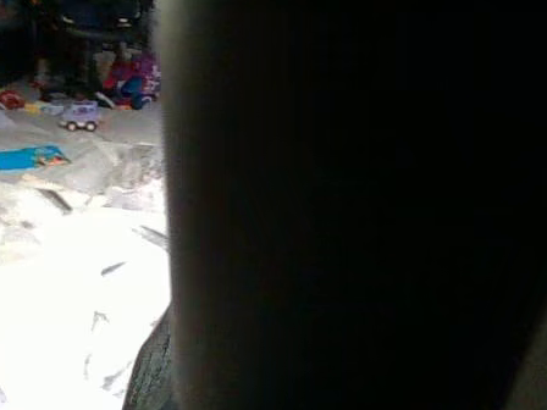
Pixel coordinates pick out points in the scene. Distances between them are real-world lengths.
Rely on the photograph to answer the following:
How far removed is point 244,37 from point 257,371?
0.04 m

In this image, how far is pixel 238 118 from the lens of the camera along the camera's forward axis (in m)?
0.06

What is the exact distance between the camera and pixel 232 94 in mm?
61

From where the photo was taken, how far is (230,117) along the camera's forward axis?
6.1 cm

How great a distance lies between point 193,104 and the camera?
0.202 ft

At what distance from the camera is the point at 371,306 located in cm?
6.5

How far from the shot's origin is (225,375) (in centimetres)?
6.9

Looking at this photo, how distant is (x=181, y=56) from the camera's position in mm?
61

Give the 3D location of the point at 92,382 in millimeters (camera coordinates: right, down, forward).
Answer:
(-395, 388, 1046)

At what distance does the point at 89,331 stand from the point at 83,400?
21.4 cm

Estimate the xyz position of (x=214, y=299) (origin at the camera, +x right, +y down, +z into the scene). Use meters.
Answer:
(-0.008, 0.013, 0.067)

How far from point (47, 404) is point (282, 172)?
1106 mm

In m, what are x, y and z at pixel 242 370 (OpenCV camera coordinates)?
(-0.004, 0.023, 0.068)

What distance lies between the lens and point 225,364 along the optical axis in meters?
0.07

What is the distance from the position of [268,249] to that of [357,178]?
0.01 metres

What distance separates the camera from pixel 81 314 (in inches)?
48.39

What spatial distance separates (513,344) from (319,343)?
2.5cm
